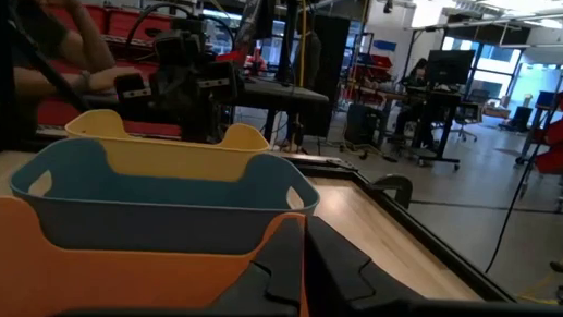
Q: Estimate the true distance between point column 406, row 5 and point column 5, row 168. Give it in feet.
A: 19.6 ft
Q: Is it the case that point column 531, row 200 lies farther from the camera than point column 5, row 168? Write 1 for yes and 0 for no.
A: 1
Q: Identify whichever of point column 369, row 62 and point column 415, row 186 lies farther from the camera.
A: point column 369, row 62
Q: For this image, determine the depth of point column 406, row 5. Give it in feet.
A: 18.2 ft
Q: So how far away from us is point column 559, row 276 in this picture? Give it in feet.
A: 7.7 ft
